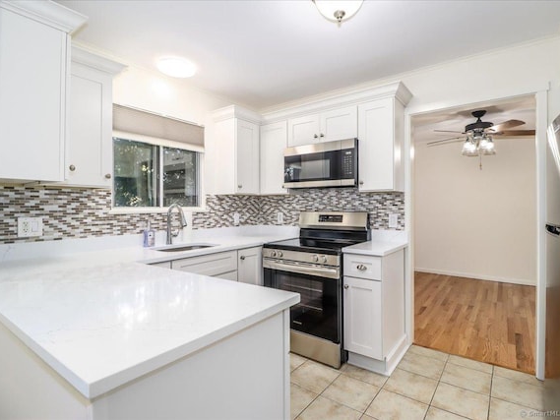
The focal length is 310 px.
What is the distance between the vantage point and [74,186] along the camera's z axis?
6.86ft

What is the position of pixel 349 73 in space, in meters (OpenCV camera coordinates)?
(0.62, -1.21, 2.72)

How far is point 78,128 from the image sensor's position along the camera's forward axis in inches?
78.9

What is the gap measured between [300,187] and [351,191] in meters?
0.51

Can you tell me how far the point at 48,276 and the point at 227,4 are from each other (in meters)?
1.72

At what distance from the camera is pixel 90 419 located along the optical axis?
63 cm

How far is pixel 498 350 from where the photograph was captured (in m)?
2.52

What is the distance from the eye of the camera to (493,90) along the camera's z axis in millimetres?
2329

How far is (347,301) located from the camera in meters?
2.35

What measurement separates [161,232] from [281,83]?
5.79 feet

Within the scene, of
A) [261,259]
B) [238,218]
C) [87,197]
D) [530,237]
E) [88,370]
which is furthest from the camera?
[530,237]

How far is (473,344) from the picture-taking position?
2630 millimetres

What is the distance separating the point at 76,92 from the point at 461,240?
5.37 metres

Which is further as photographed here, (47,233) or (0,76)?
(47,233)

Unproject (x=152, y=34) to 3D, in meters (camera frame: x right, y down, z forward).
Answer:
(-0.87, -1.20, 2.17)

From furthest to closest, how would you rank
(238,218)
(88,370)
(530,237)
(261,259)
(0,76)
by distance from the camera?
(530,237)
(238,218)
(261,259)
(0,76)
(88,370)

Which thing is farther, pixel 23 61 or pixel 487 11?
pixel 487 11

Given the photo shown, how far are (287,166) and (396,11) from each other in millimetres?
1568

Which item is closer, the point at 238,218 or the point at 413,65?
the point at 413,65

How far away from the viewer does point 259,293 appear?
1.12 metres

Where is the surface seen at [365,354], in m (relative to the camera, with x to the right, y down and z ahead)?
(0.64, 1.07, 2.27)

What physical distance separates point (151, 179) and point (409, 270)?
2.44 metres

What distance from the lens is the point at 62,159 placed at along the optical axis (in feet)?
5.51
